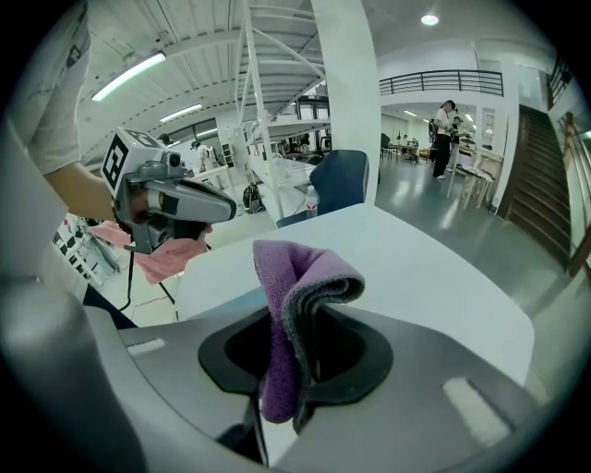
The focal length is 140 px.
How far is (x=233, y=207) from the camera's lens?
15.2 cm

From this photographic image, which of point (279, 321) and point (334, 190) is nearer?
point (279, 321)

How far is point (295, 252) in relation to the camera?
4.68 inches

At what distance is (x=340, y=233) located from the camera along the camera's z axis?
35.9 cm

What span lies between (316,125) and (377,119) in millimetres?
467

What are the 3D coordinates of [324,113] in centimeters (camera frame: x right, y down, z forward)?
(107.7, -465.2, 437.7)

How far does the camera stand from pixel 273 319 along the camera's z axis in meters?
0.082

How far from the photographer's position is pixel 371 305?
195mm

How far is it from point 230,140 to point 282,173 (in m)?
4.789

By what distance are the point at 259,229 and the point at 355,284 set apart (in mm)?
1807

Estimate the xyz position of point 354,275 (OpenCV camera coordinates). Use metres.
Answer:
(0.038, 0.028, 0.086)

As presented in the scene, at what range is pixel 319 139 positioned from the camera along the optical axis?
453.9cm

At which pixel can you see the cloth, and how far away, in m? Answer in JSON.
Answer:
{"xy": [286, 315], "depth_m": 0.080}

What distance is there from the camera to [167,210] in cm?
11.8

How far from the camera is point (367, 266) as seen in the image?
0.853 feet

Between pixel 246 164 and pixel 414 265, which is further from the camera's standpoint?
pixel 246 164

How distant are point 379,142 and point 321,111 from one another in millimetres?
5494
